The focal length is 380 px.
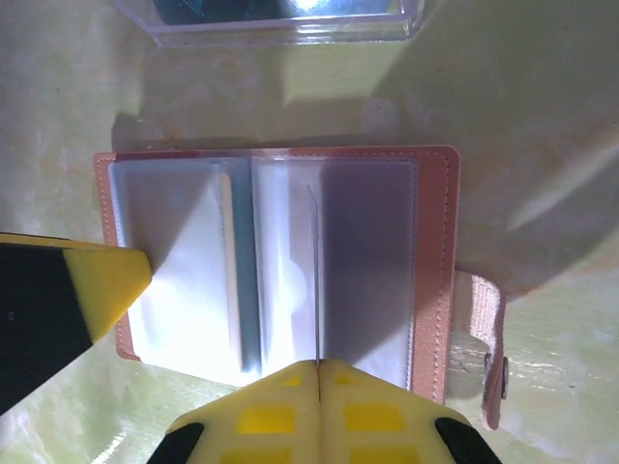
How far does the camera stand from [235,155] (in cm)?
15.2

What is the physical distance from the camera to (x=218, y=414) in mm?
66

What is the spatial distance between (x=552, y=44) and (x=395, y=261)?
77 mm

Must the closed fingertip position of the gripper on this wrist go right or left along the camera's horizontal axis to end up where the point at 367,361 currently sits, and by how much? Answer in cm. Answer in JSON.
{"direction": "right", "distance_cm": 1.8}

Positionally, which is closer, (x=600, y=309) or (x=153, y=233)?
(x=600, y=309)

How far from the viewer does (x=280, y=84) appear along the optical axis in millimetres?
138

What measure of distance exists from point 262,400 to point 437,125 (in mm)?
97

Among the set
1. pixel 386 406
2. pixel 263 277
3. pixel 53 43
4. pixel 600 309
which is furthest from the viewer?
pixel 53 43

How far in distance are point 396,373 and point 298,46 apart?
121 mm

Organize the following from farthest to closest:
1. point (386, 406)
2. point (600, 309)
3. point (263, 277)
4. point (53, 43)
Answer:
point (53, 43)
point (263, 277)
point (600, 309)
point (386, 406)

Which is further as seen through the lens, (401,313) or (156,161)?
(156,161)

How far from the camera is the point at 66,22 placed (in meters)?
0.17

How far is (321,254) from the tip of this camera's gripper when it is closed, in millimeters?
50

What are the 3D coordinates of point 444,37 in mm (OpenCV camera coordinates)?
(41, -60, 115)

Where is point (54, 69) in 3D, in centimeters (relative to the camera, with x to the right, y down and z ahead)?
(-12.5, -8.0, 18.1)

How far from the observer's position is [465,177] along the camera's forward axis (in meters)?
0.12

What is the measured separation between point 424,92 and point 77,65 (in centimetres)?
15.9

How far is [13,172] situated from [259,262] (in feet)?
0.55

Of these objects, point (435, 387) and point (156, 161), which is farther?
point (156, 161)

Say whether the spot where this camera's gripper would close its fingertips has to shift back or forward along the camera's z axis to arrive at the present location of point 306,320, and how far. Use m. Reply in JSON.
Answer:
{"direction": "forward", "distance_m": 0.048}

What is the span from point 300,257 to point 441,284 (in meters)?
0.05

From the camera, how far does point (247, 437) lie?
6.0cm

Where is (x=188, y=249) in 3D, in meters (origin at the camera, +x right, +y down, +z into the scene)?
(-0.051, 0.007, 0.153)

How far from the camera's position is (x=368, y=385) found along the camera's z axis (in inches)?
2.98

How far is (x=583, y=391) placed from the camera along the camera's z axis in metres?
0.12

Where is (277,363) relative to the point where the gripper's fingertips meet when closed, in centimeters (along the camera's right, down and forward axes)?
(-1.6, 1.6, 5.8)

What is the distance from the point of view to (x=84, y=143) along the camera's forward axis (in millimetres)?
184
